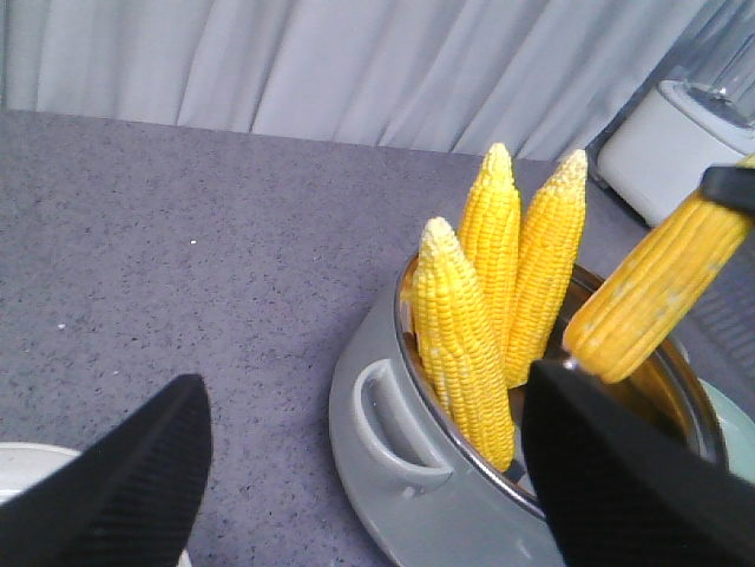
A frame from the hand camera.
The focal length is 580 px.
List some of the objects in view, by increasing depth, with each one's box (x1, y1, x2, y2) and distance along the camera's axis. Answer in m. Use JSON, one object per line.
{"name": "white plate", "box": [0, 442, 191, 567], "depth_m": 0.320}
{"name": "gray metal pot", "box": [329, 259, 727, 567], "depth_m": 0.321}
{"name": "white appliance", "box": [598, 80, 755, 226], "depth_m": 0.856}

